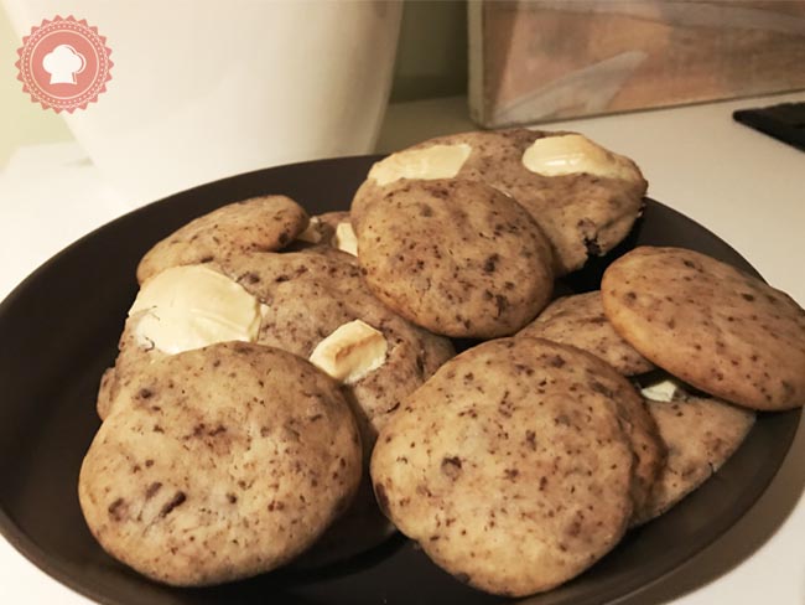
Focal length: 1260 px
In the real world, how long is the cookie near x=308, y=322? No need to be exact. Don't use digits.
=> Eight centimetres
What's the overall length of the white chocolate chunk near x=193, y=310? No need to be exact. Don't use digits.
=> Three centimetres
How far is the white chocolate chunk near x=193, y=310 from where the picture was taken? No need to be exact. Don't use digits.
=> Thirty-three centimetres
